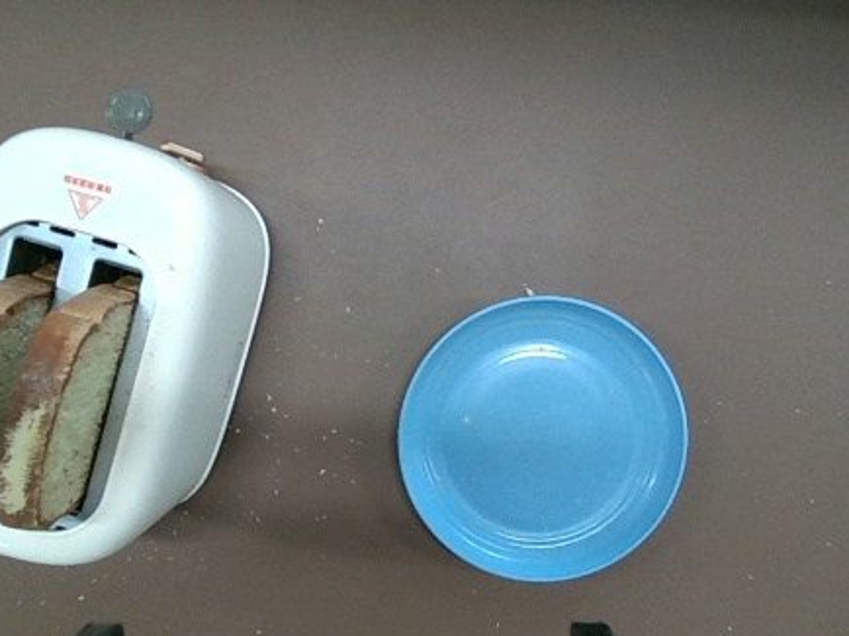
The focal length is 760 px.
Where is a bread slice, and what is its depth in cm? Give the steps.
Pixel: (75, 349)
Opposite edges: (28, 527), (91, 288)
Apparent size = √((91 - 28)² + (527 - 288)²) = 247 px
Actual size ≈ 10.7 cm
Depth = focal length · actual size / apparent size = 760 · 10.7 / 247 = 32.9 cm
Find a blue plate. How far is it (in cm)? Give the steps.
Pixel: (540, 413)
Opposite edges: (400, 438), (687, 438)
Apparent size = 687 - 400 = 287 px
Actual size ≈ 19.7 cm
Depth = focal length · actual size / apparent size = 760 · 19.7 / 287 = 52.2 cm
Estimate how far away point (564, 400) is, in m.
0.53
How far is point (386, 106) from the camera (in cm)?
52.6
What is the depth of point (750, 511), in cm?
54.7
